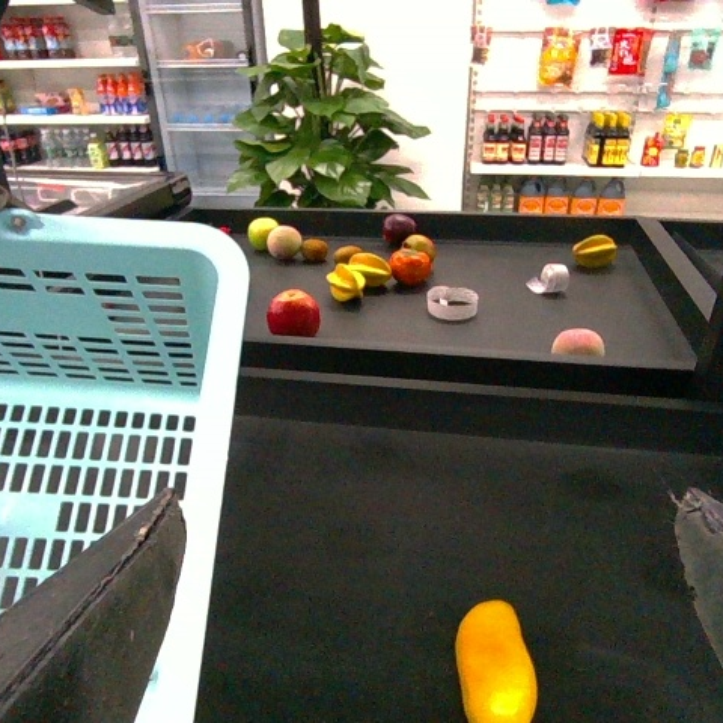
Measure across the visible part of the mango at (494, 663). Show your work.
Real span ≈ 6.3 cm
Endpoints: (456, 671), (530, 657)
Span in the image = sqrt((530 - 456)^2 + (671 - 657)^2) = 75 px
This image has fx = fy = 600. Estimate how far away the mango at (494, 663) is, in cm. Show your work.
Depth = focal length * real span / span in the image = 600 * 6.3 / 75 = 50.4 cm
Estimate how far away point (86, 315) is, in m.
0.397
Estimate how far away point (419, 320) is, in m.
1.149
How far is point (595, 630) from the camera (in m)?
0.570
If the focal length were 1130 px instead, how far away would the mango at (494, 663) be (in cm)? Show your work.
Depth = focal length * real span / span in the image = 1130 * 6.3 / 75 = 94.9 cm
